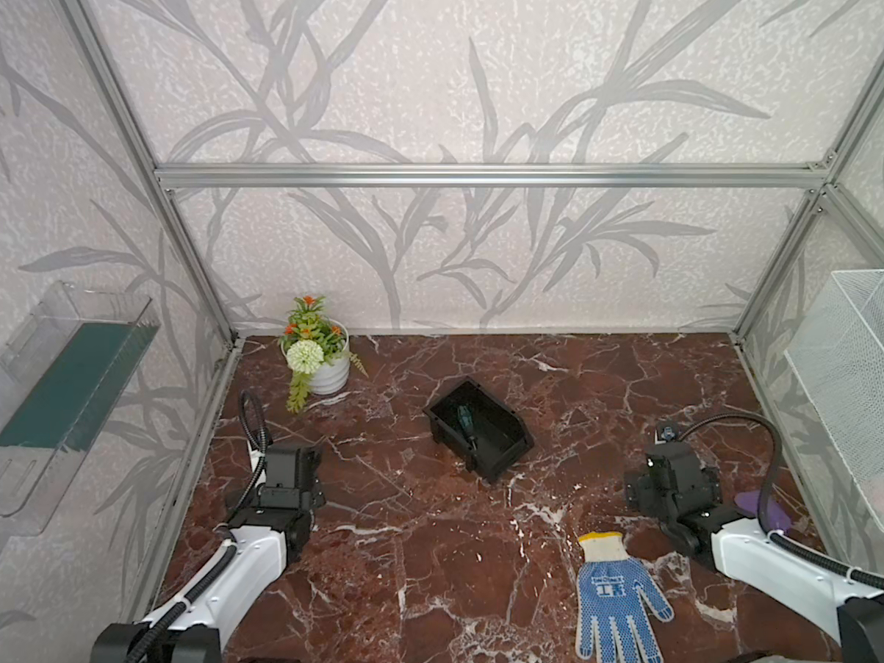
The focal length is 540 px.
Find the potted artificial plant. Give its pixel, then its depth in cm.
(314, 346), 99.0 cm
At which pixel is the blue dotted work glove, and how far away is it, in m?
(615, 592), 0.861 m
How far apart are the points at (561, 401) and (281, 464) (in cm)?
61.0
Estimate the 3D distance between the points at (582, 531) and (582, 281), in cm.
54.1
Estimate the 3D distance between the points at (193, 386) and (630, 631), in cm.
96.0
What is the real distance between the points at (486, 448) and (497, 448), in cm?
2.8
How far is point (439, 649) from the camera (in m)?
0.814
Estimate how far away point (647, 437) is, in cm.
106.3
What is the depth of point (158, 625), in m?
0.449
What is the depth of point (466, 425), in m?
1.046
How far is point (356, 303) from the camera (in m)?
1.218
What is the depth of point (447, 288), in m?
1.187
